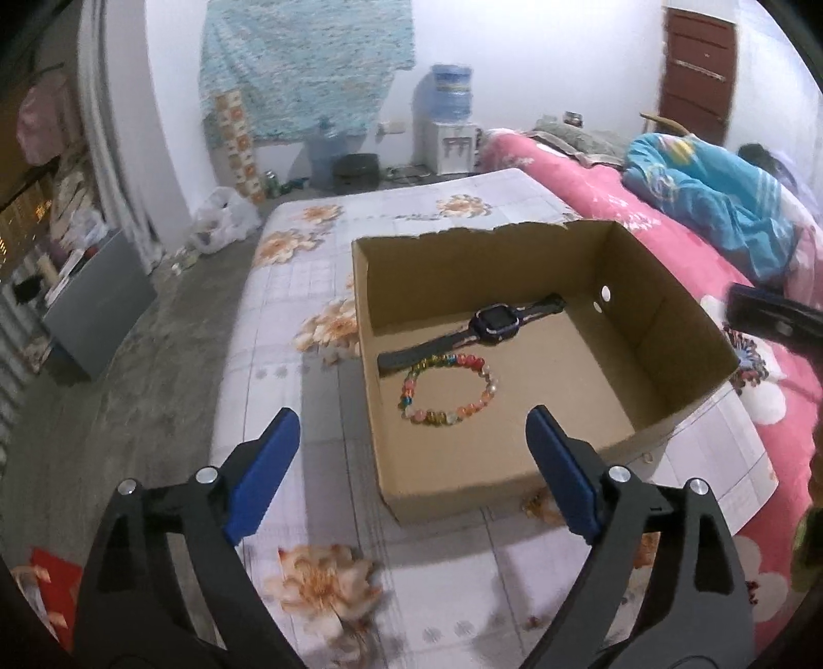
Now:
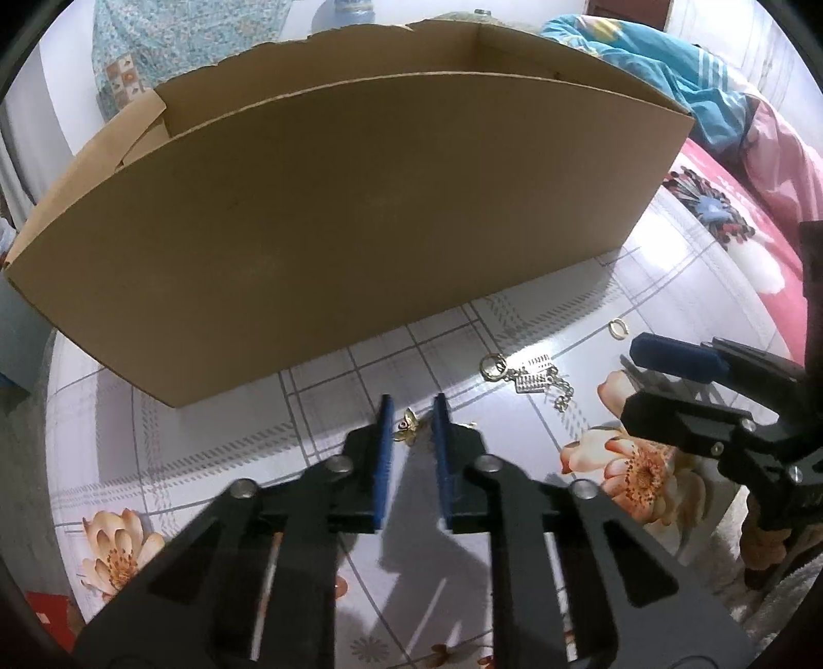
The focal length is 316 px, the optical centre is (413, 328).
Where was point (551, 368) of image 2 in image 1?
hidden
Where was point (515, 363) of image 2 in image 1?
hidden
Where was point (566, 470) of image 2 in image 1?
hidden
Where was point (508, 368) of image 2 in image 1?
hidden
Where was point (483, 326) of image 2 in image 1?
hidden
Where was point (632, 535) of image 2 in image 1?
on the gripper
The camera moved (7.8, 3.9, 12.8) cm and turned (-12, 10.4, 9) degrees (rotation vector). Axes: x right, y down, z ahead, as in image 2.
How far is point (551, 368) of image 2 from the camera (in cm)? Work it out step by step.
Match in image 1: hidden, so can't triangulate
Depth ≈ 14.0 cm
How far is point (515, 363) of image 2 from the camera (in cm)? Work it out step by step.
Match in image 1: hidden, so can't triangulate
Depth ≈ 14.1 cm
